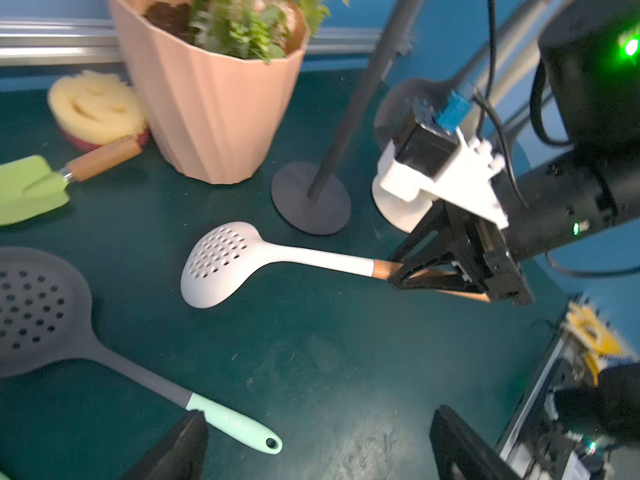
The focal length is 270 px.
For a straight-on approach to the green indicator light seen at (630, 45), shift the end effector 14.6 centimetres to the right and 11.5 centimetres up.
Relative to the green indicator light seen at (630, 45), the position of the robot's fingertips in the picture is lower.
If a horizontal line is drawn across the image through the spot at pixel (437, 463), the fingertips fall above it.
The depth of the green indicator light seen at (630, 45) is 12.6 centimetres.
